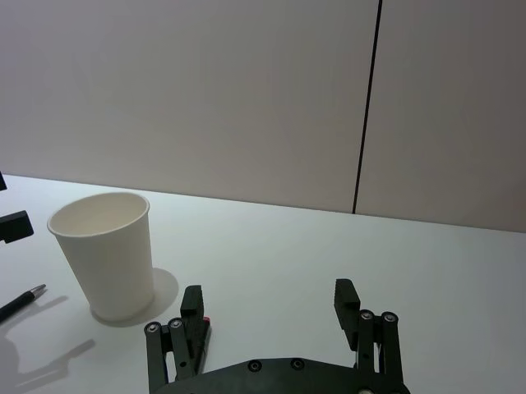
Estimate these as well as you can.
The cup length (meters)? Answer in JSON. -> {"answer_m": 0.137}
